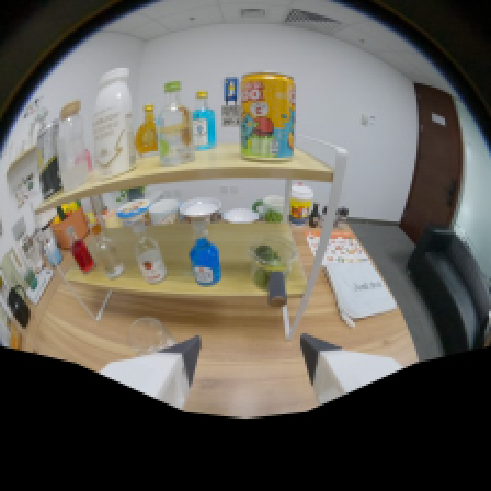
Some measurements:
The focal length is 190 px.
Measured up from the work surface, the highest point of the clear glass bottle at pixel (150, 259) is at 242 mm.
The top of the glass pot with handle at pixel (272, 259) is 213 mm above the work surface.
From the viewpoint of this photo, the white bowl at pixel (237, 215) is 696 mm away.
